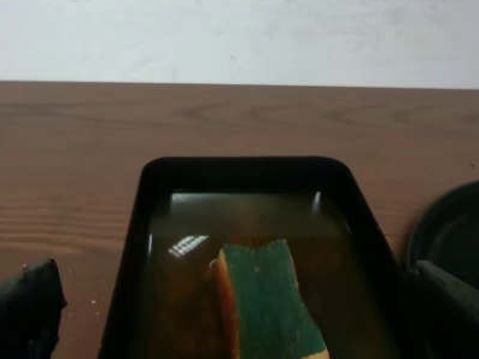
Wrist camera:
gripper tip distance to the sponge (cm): 15.4
